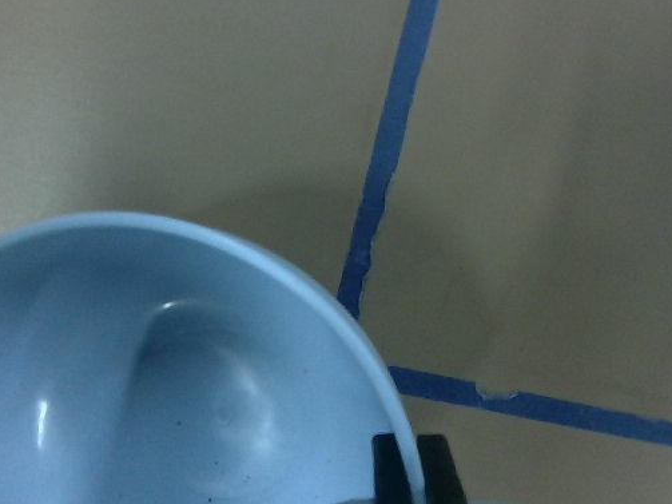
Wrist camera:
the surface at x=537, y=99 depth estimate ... 22.3 cm
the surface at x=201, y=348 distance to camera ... 19.5 cm
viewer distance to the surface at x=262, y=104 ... 21.9 cm
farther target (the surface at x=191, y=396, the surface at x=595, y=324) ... the surface at x=595, y=324
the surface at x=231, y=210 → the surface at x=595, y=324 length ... 14.4 cm
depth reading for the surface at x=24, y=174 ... 21.8 cm
